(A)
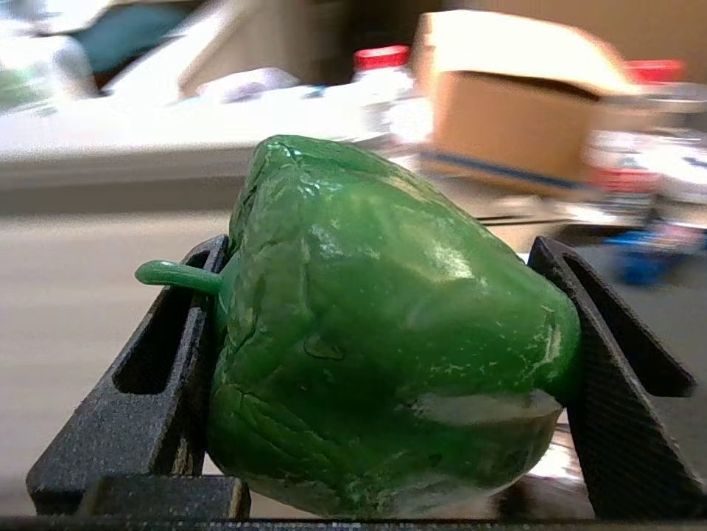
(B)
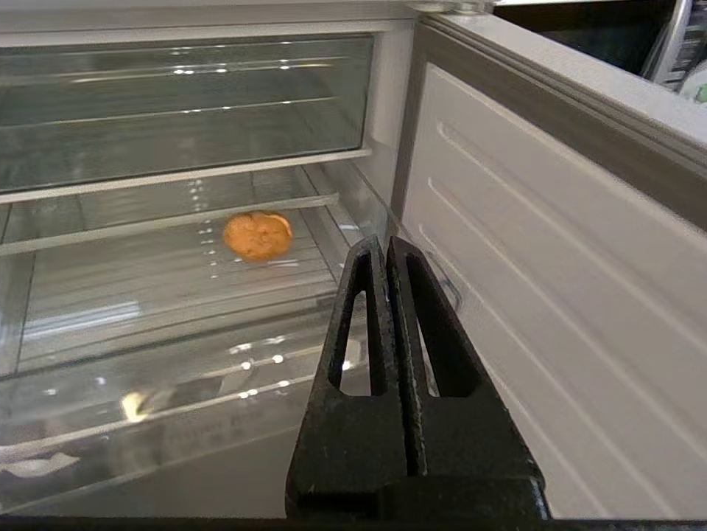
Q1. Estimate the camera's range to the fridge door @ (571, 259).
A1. Around 0.324 m

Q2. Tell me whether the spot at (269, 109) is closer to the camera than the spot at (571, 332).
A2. No

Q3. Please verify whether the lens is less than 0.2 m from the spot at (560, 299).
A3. No

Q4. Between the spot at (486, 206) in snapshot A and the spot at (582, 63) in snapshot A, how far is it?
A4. Around 0.237 m

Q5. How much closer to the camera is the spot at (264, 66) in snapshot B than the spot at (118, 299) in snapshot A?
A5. 0.125 m

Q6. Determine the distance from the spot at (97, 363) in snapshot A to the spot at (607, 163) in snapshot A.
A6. Around 0.696 m

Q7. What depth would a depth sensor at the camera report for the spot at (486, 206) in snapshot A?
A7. Around 0.708 m

